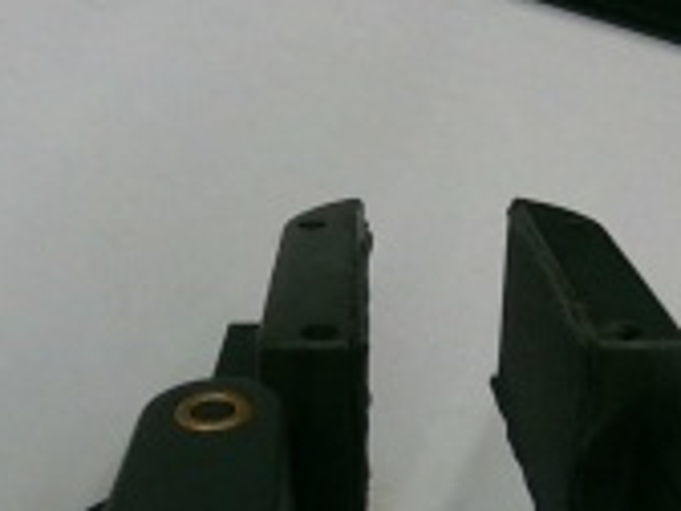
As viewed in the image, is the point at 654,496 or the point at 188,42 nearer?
the point at 654,496

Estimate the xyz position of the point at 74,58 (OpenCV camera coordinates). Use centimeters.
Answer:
(-5.5, -4.0, 18.8)

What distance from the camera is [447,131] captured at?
182 mm

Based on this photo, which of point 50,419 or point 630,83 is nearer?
point 50,419

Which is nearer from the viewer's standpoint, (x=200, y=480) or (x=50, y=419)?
(x=200, y=480)

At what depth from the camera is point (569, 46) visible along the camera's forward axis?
19.5cm

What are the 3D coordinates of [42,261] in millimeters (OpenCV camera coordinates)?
(-54, 1, 163)

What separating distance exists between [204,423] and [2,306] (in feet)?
0.311

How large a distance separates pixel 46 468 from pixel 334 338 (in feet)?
0.264

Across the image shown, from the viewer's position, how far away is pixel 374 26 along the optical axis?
0.642ft

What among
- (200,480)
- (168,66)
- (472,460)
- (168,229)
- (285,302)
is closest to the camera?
(200,480)

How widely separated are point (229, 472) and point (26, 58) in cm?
14.3

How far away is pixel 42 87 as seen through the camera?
0.602 ft

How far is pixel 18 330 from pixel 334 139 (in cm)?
7.0

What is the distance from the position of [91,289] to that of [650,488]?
0.109 metres

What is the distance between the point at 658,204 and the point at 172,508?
0.136 meters

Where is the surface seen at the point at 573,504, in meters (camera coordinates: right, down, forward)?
(0.023, 0.025, 0.085)

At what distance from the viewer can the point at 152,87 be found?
0.184m

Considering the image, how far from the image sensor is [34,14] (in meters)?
0.193

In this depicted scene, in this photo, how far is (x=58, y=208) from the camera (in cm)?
16.9

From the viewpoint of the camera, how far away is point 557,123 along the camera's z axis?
183 mm

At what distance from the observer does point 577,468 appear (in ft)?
0.275

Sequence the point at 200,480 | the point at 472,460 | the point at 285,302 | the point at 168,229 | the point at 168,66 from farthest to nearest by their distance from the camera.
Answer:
the point at 168,66 → the point at 168,229 → the point at 472,460 → the point at 285,302 → the point at 200,480
